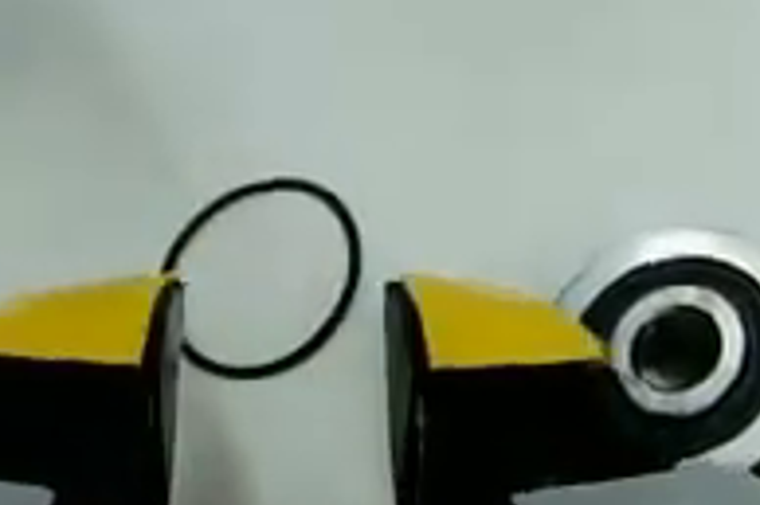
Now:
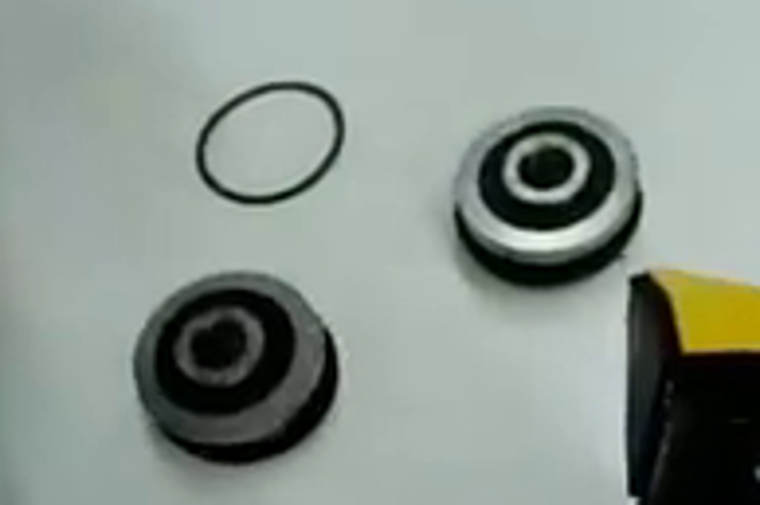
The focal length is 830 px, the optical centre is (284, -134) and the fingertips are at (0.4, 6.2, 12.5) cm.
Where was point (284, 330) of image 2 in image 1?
out of view
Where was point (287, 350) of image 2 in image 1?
out of view
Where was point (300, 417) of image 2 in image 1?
out of view
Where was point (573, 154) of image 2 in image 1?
[714, 312]
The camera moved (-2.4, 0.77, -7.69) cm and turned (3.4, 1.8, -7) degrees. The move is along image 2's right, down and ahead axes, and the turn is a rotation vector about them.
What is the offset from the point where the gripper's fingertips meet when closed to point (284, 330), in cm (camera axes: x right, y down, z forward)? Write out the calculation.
Same point in image 1: out of view, so can't triangulate
Depth by eye ≈ 15.3 cm
Right of the camera ≈ 0.0 cm
Down from the camera ≈ 9.6 cm
Offset = (right, down, depth) − fingertips = (0.0, 9.6, 15.3) − (0.4, 6.2, 12.5) = (-0.4, 3.4, 2.8) cm
Would closing now pinch that exact spot? no
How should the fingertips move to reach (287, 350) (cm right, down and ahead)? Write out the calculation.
Same point in image 1: out of view, so can't triangulate
Depth by eye ≈ 14.9 cm
Right of the camera ≈ 0.1 cm
Down from the camera ≈ 9.9 cm
Offset = (right, down, depth) − fingertips = (0.1, 9.9, 14.9) − (0.4, 6.2, 12.5) = (-0.3, 3.7, 2.4) cm
Would closing now pinch that exact spot? no
